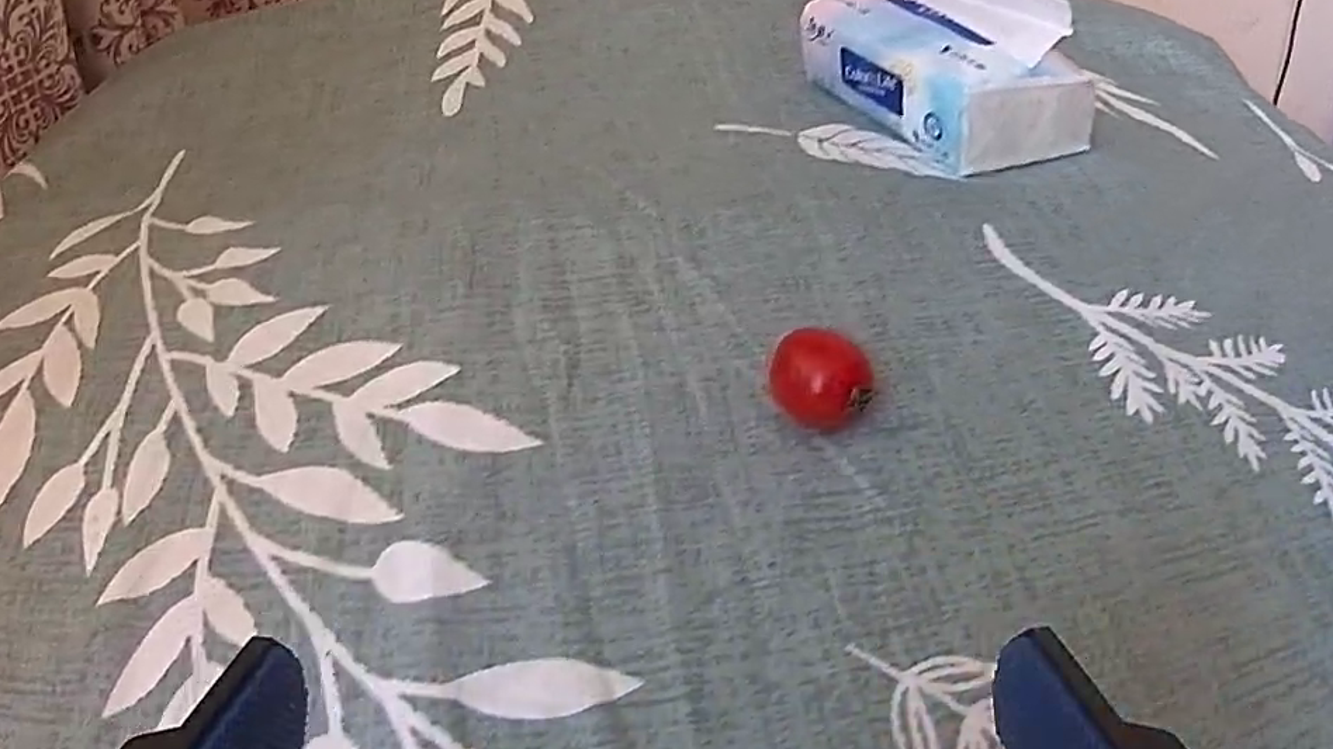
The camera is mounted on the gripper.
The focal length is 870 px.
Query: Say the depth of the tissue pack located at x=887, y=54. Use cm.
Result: 35.9 centimetres.
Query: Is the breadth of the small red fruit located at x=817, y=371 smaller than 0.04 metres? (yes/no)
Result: Yes.
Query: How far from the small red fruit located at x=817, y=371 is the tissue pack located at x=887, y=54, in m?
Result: 0.205 metres.
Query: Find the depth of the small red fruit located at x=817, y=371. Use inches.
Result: 9.1 inches.
